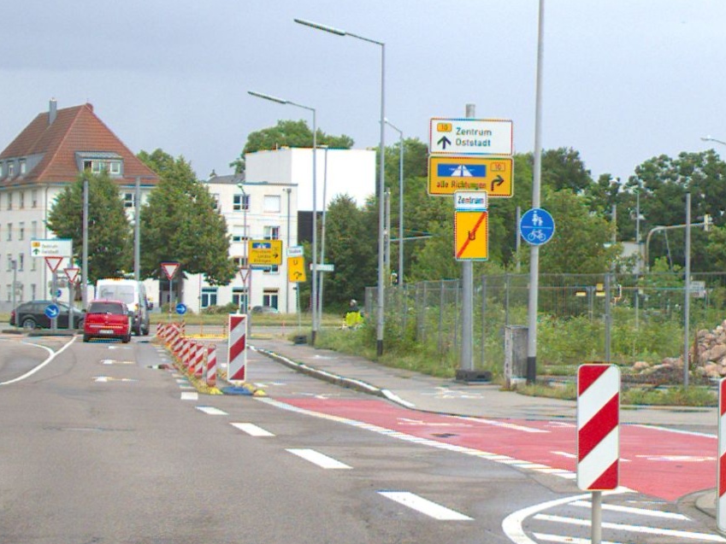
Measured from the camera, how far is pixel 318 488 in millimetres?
23029

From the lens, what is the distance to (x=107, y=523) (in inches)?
760

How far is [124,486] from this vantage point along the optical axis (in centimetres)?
2277

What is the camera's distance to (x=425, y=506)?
2118 cm

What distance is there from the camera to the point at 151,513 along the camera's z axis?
20137 mm

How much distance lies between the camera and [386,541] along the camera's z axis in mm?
18317

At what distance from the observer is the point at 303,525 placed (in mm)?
19371

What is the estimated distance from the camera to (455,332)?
2639 inches

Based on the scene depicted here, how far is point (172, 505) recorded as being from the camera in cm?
2096
